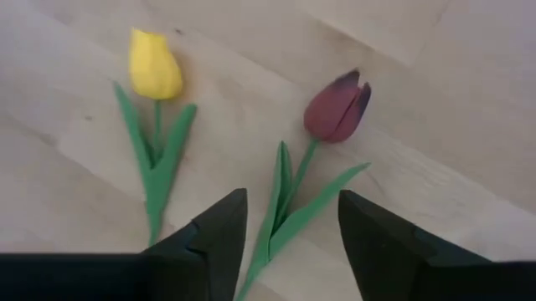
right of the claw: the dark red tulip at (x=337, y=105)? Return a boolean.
true
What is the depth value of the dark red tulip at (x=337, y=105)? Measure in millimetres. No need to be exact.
160
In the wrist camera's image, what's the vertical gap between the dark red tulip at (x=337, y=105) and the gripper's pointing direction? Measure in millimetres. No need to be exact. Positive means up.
25
